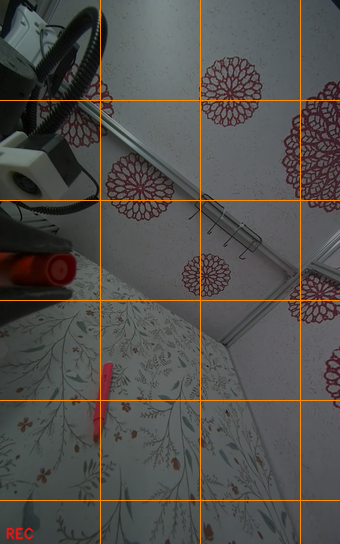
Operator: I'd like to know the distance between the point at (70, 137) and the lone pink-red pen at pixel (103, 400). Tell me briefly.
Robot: Looks like 71.0 centimeters.
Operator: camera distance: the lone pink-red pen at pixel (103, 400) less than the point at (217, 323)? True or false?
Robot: True.
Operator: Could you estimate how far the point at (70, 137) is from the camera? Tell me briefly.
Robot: The point at (70, 137) sits about 62.7 centimeters away.
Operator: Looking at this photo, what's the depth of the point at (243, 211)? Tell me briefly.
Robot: I'd estimate 68.1 centimeters.
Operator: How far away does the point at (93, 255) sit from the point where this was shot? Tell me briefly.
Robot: The point at (93, 255) sits about 74.3 centimeters away.
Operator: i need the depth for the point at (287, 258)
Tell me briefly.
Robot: Roughly 72.4 centimeters.
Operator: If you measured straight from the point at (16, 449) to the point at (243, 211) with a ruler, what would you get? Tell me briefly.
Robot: My estimate is 71.7 centimeters.
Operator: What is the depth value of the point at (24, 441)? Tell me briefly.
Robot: 23.0 centimeters.
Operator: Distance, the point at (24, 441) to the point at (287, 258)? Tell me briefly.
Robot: roughly 77.7 centimeters
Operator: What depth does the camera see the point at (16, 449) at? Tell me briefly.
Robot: Looks like 22.1 centimeters.
